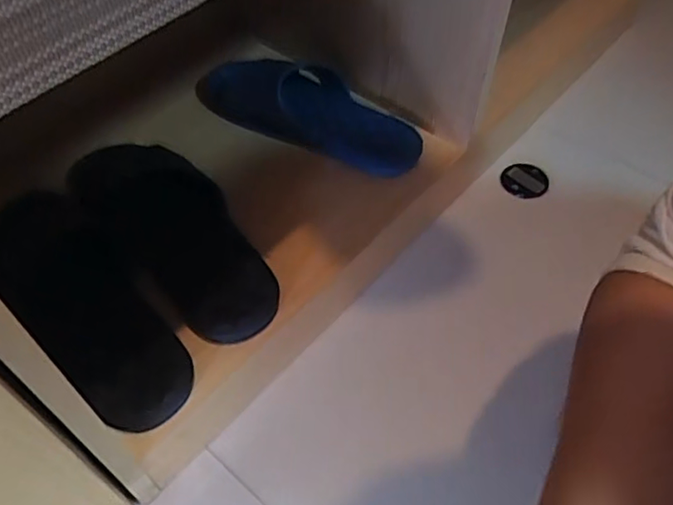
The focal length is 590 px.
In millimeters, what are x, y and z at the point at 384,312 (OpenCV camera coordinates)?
(54, 67, 657)

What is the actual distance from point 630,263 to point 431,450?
31.8 centimetres

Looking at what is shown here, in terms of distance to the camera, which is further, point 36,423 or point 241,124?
point 241,124

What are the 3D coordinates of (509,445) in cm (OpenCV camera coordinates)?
(16.8, 18.7, 57.2)

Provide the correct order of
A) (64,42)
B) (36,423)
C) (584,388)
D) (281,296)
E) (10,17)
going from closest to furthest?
(10,17) → (64,42) → (584,388) → (36,423) → (281,296)

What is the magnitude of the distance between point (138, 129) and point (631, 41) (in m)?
0.83

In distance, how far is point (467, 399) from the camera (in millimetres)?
600

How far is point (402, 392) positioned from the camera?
609 millimetres

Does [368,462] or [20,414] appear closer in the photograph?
[20,414]

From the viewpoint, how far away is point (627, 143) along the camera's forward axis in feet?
3.69

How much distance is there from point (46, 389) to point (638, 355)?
1.014ft

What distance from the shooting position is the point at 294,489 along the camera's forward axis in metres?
0.53

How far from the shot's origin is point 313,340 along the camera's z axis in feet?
2.04

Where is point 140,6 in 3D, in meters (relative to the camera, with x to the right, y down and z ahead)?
(-0.080, -0.100, 0.238)

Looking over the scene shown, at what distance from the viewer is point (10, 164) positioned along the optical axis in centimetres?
55.7

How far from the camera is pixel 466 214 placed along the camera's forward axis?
74.2 centimetres

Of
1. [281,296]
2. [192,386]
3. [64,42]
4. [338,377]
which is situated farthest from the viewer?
[338,377]

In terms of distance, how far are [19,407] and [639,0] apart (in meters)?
1.06

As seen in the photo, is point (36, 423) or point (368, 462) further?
point (368, 462)

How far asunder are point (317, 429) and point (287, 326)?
10.7cm

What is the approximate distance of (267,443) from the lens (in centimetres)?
55.7

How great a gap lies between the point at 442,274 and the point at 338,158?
0.589 feet

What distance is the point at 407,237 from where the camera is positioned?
2.247 feet
